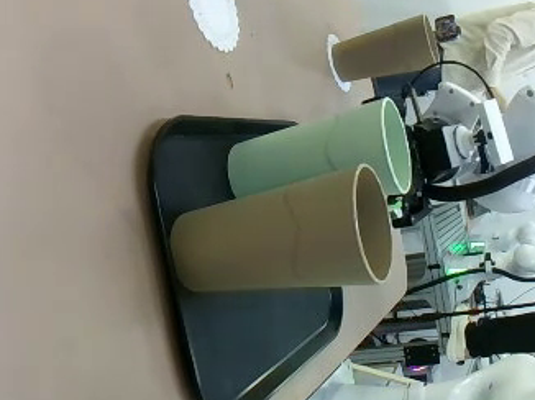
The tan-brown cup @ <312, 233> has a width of 7.0 centimetres.
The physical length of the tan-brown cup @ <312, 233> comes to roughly 16.7 centimetres.
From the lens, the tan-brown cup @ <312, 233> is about 39.5 centimetres away.
